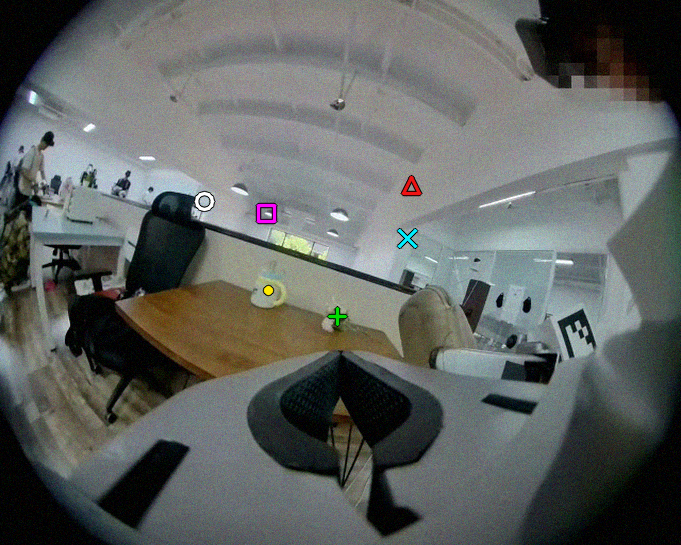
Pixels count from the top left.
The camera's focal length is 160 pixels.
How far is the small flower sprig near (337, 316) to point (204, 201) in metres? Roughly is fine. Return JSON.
{"value_m": 5.6}
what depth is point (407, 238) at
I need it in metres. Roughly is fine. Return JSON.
{"value_m": 3.5}
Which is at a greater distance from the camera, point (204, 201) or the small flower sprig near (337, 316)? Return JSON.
{"value": "point (204, 201)"}
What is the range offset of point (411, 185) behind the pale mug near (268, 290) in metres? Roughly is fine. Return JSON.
{"value_m": 2.2}
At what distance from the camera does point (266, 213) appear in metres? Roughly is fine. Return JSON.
{"value_m": 5.7}
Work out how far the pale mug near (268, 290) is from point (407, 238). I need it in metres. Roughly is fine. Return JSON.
{"value_m": 3.5}
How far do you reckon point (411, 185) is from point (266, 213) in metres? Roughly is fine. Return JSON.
{"value_m": 5.1}
